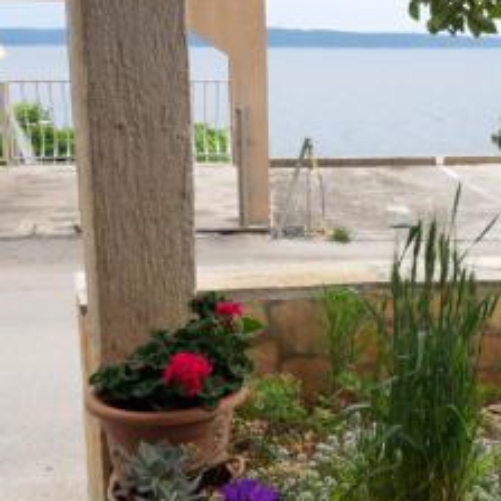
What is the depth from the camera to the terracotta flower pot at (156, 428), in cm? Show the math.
Opposite edges: (85, 394), (247, 394)
Real size across the line of sight ≈ 33.8 cm
Size in the image = 247 - 85 = 162 px
Focal length ≈ 960 px
Depth = focal length × real size / size in the image = 960 × 33.8 / 162 = 200.3 cm
